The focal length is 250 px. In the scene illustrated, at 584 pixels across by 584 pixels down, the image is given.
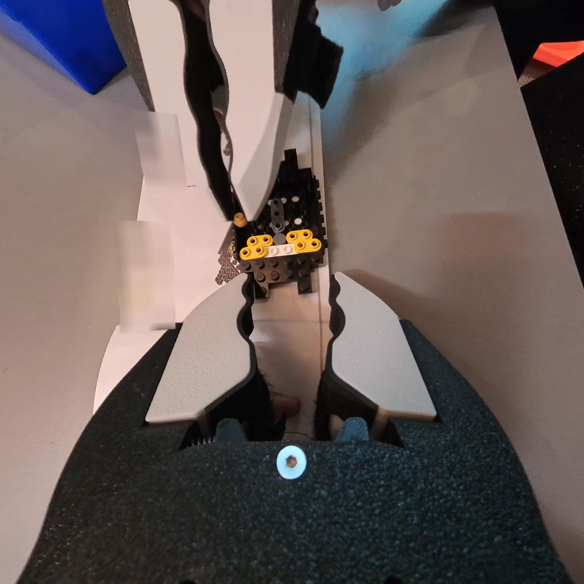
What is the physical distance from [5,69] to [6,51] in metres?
0.024

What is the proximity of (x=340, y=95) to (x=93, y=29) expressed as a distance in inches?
7.41

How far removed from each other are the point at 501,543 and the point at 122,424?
7.9 centimetres

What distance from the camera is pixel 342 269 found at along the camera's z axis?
0.489ft

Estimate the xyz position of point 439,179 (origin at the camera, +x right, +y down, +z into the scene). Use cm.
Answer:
(9.5, -7.3, 15.9)

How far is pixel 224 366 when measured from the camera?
75mm

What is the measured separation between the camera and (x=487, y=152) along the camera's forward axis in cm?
16.1

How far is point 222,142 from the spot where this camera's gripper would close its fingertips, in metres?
0.114

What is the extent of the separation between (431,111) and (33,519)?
1.121ft

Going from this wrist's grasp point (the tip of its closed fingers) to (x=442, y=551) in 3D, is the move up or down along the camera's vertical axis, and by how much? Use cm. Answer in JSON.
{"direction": "down", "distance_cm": 5.0}

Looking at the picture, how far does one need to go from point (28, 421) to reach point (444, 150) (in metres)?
0.306

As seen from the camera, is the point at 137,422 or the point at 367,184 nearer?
the point at 137,422

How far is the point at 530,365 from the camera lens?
0.127 metres

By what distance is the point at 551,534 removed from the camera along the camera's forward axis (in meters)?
0.109

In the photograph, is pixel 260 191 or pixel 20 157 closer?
pixel 260 191

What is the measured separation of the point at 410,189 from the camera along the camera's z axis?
0.159 metres

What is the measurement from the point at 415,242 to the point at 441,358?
3.69 inches

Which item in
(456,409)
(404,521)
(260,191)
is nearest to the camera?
(404,521)

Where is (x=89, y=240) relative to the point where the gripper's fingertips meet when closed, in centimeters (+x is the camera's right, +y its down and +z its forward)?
(-14.0, -2.7, 2.5)

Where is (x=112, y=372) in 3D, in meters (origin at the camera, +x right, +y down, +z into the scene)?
(-0.099, 0.044, 0.134)

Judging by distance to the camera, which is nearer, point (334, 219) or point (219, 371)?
point (219, 371)

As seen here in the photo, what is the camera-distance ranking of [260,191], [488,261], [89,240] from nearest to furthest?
[260,191]
[488,261]
[89,240]

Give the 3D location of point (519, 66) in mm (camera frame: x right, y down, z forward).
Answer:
(204, -203, 220)

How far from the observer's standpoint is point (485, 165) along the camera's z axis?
0.519 feet

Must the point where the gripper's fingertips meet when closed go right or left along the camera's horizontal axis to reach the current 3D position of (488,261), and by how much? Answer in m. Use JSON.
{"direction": "right", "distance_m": 0.115}

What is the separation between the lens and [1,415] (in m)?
0.144

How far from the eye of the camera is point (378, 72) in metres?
0.185
